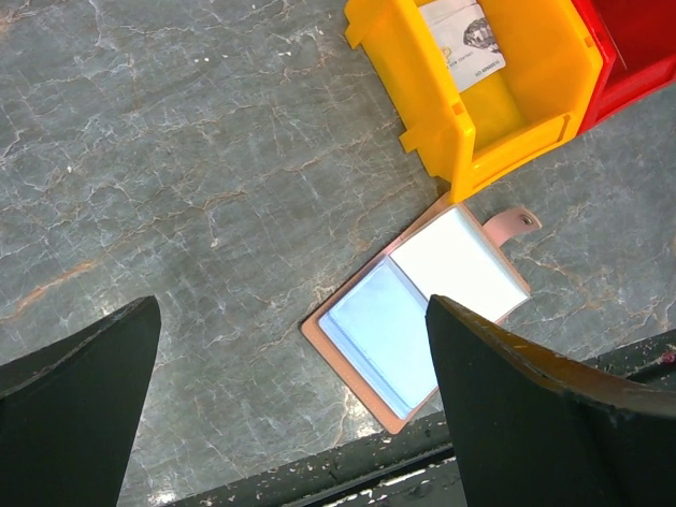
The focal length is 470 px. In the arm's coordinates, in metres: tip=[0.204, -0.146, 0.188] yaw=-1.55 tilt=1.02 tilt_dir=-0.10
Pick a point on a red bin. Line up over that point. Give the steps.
Red bin: pixel (647, 24)
Spot straight below the gripper: (243, 309)
Offset right in the picture ~ 0.322 m
Offset up in the picture ~ 0.231 m
Picture right, in the arm's axes = (cos(yaw), sin(yaw)) = (cos(-1.55), sin(-1.55)) = (0.021, -1.000)
Picture up, in the arm's axes = (-sin(yaw), cos(yaw)) = (1.000, 0.021)
Move = offset right * picture right + offset up * picture up = 0.322 * (0.021, -1.000) + 0.231 * (1.000, 0.021) = (0.238, -0.317) m
Target = tip + move = (0.204, -0.146) + (0.238, -0.317) = (0.442, -0.463) m
Length of the move = sqrt(0.238**2 + (-0.317)**2) = 0.396 m
Lined up before the move (within 0.02 m)? 0.396 >= 0.02, so no
